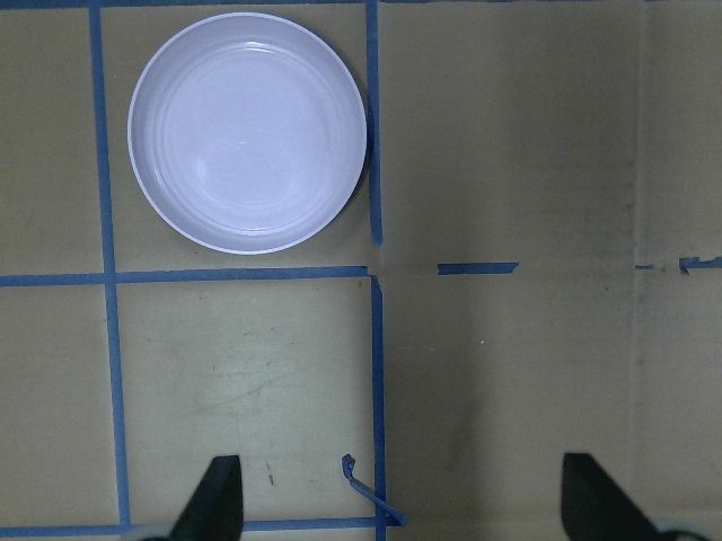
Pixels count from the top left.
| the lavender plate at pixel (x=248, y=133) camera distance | 462 mm |
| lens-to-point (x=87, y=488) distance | 491 mm |
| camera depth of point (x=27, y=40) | 454 mm |
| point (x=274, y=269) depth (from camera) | 476 mm |
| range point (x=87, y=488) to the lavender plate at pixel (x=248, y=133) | 366 mm |
